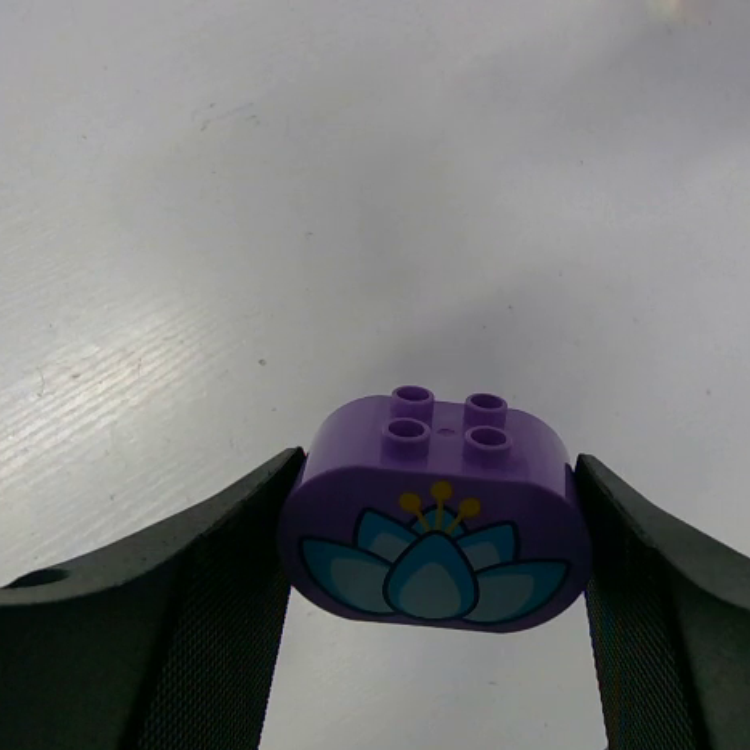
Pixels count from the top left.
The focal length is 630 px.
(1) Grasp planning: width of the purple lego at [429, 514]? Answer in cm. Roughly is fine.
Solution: 5 cm
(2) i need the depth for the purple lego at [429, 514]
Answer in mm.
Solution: 114 mm
